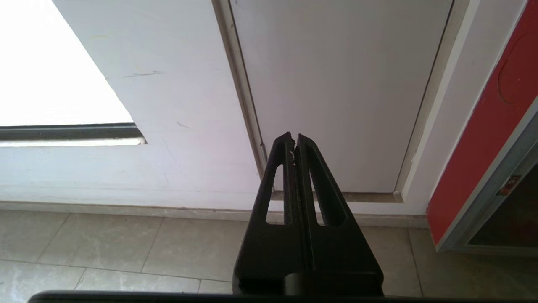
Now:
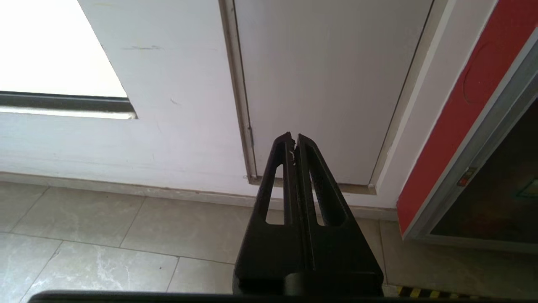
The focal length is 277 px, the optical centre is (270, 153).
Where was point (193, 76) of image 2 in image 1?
[198, 97]
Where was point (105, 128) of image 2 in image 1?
[116, 154]
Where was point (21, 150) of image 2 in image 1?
[40, 181]
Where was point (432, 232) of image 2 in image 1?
[471, 242]
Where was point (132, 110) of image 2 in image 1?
[140, 135]
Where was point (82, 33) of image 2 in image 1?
[84, 63]
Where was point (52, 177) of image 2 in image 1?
[72, 204]
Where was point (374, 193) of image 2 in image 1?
[400, 201]
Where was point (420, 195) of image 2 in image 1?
[454, 204]
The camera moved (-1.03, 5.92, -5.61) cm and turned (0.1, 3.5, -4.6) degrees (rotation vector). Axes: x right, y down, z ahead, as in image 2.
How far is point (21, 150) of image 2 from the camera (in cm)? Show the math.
In image 1: (40, 181)
Lens distortion: small
Corrected for the turn = (40, 181) rotated by (-0.1, -3.5, 4.6) degrees = (8, 163)
Shift in x = 8 - 21 = -13 px
Pixels from centre = 8 - 270 = -262 px
Depth = (focal length * move right - pixels from centre * move ahead) / shift = (277 * (-1.03) - (-262) * (-5.61)) / (-13) = (-285.31 - 1469.82) / (-13) = -1755.13 / (-13) = 135.0 cm
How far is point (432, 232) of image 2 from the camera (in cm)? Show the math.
In image 1: (471, 242)
Lens distortion: small
Corrected for the turn = (471, 242) rotated by (-0.1, -3.5, 4.6) degrees = (439, 254)
Shift in y = 254 - 232 = 22 px
Pixels from centre = 254 - 153 = 101 px
Depth = (focal length * move down - pixels from centre * move ahead) / shift = (277 * 5.92 - 101 * (-5.61)) / 22 = (1639.84 - (-566.61)) / 22 = 2206.45 / 22 = 100.3 cm
